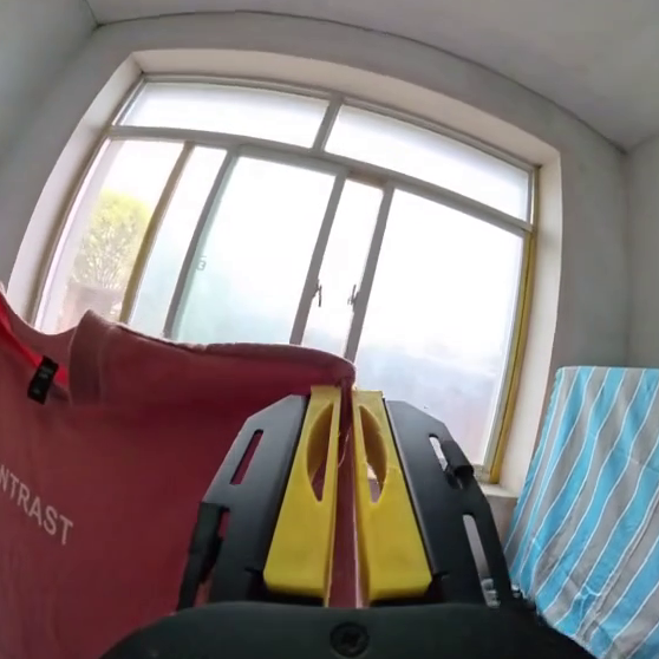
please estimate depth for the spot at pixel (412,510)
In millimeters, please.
67 mm.
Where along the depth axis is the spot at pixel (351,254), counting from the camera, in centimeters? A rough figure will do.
178 cm.
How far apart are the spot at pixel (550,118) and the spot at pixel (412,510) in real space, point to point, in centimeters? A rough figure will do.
266 cm.
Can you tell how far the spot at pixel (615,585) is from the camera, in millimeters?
573 mm.
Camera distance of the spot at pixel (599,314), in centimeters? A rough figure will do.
152 cm.
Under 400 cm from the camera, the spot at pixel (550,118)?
Yes.
